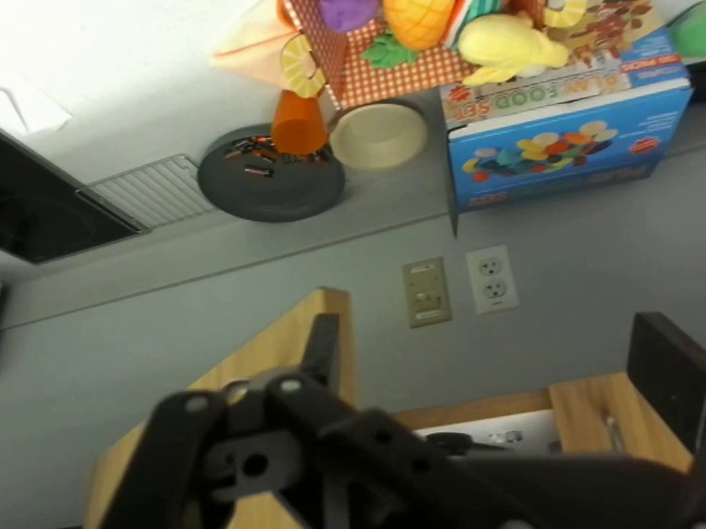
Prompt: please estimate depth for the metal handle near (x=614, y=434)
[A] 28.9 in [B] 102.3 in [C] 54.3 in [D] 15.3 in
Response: D

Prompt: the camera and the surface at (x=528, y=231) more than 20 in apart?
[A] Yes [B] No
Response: A

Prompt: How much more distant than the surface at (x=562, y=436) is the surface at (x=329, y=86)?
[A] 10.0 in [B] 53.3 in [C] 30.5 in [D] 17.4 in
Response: A

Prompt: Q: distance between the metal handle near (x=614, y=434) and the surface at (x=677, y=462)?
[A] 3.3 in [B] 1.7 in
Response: B

